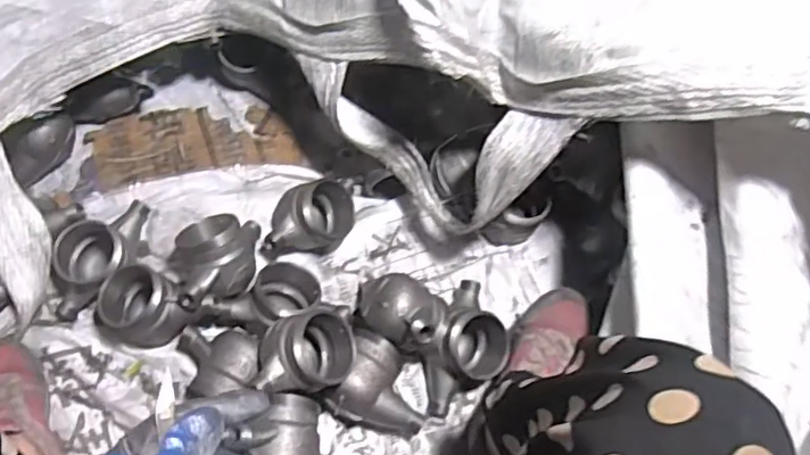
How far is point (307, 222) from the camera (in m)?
0.802
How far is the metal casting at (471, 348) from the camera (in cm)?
79.3
